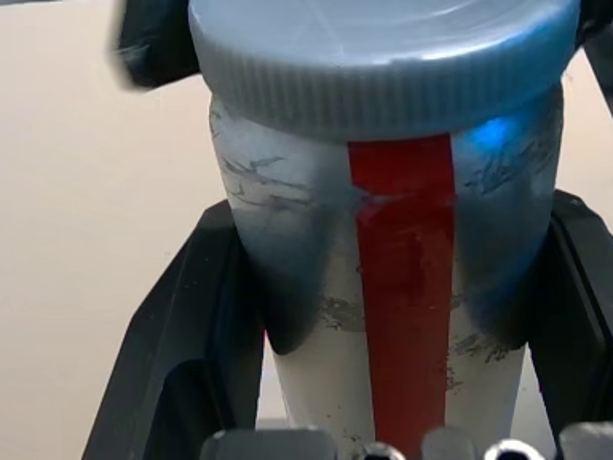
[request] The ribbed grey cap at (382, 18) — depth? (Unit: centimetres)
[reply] 7.5 centimetres
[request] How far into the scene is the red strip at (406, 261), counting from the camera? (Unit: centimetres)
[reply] 8.5 centimetres
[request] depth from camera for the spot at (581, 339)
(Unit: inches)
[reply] 3.3 inches
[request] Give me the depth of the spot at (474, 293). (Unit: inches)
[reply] 3.6 inches
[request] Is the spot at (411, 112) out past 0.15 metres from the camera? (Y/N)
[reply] N
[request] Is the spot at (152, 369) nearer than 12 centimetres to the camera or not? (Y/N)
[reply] Y
